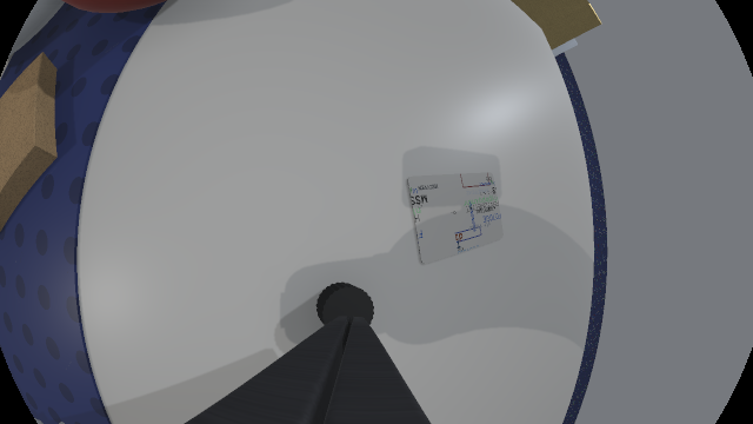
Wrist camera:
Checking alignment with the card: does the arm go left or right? right
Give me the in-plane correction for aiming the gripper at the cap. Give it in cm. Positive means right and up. [-0.4, 0.7]
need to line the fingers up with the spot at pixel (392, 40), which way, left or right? right
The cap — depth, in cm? 11.0
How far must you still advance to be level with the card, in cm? 6.3
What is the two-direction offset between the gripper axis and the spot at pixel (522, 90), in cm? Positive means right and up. [19.0, 19.0]
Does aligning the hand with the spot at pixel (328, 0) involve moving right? no
